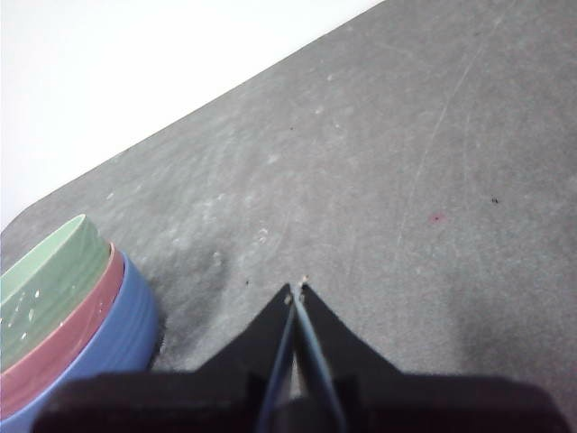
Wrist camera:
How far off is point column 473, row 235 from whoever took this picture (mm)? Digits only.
253

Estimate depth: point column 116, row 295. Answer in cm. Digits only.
27.9

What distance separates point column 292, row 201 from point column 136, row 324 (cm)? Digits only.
17.3

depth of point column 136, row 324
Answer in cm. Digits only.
29.4

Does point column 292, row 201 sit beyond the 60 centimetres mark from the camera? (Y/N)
N.

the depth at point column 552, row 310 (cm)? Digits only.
19.9

